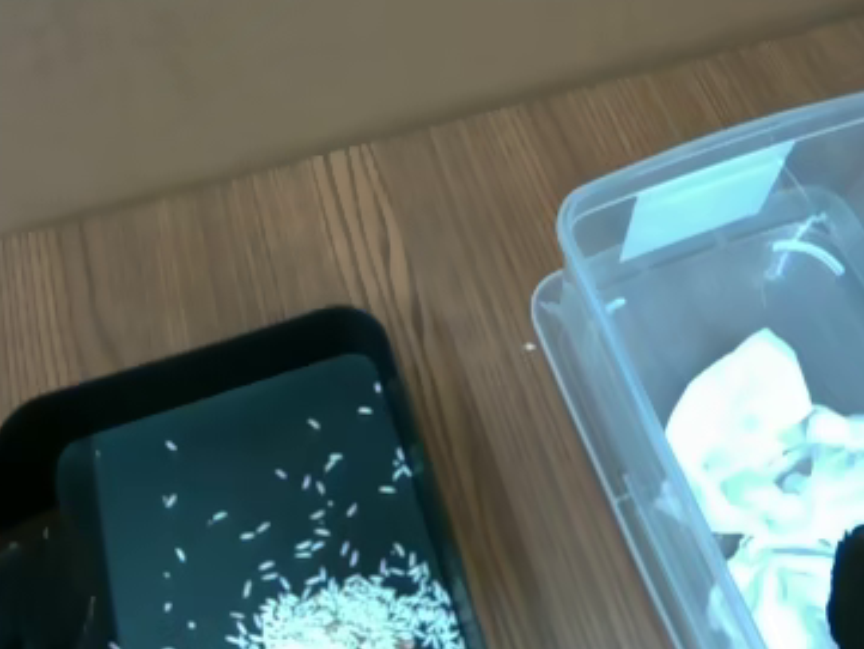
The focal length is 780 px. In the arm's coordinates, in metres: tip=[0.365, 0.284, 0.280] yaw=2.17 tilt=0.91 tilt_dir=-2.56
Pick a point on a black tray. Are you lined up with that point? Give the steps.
Black tray: at (183, 427)
Where the gripper would land, going straight down: (447, 630)
Offset right in the image ≈ -0.136 m
Offset up in the image ≈ 0.093 m
Image right, in the arm's axes = (cos(yaw), sin(yaw)) = (cos(2.17), sin(2.17)) = (-0.564, 0.826)
Image up, in the arm's axes = (-sin(yaw), cos(yaw)) = (-0.826, -0.564)
Move = offset right × image right + offset up × image up = -0.136 × (-0.564, 0.826) + 0.093 × (-0.826, -0.564) = (0.000, -0.165) m
Goal = tip + move = (0.365, 0.284) + (0.000, -0.165) = (0.365, 0.119) m
Distance to move = √(0.000² + (-0.165)²) = 0.165 m
Lined up (within 0.02 m)? 0.165 ≥ 0.02, so no
